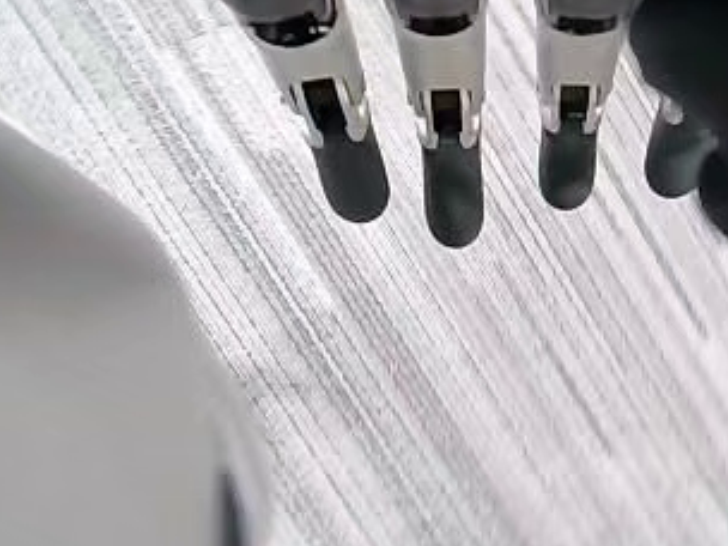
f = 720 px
Q: In terms of distance from the camera, does the spot at pixel x=437, y=111 exceed the spot at pixel x=240, y=353? (Y/N)
A: N.
Q: In terms of distance from the camera, does the spot at pixel x=580, y=46 exceed the spot at pixel x=408, y=334? (Y/N)
A: N.
Q: In terms of distance from the camera, does the spot at pixel x=192, y=190 exceed the spot at pixel x=712, y=290? (Y/N)
A: N.
Q: Tell me the distance between the spot at pixel x=240, y=353 and the spot at pixel x=580, y=46. In cm, please.
A: 50.4
Q: Compute the depth of the spot at pixel x=298, y=365 in camera coordinates. In cm, please.
A: 62.5
Q: how far is it the spot at pixel x=712, y=290 to the spot at pixel x=192, y=190
In cm, please.
A: 55.6
